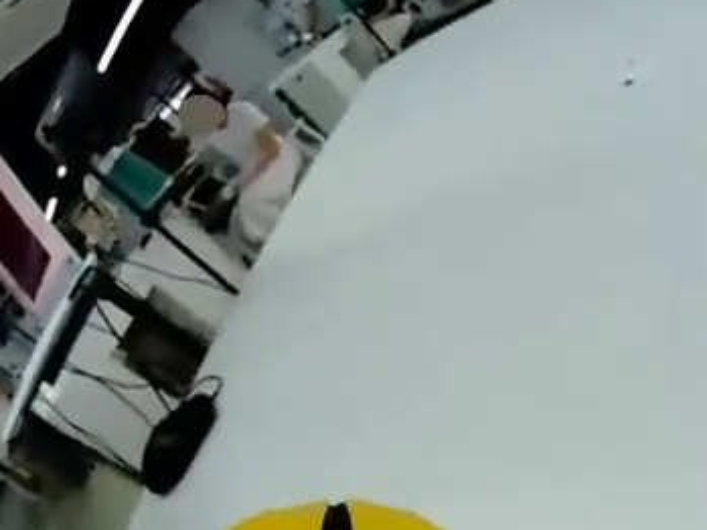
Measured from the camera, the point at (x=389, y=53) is 3.7 metres away.
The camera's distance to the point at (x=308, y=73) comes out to 3.2 metres.
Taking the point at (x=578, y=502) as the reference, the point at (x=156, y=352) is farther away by 1.8 metres.
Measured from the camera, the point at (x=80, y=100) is 1.4 metres away.
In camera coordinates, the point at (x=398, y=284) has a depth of 0.3 metres.
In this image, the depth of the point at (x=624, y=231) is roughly 0.2 metres.
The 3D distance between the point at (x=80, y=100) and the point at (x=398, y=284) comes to 1.8 metres.
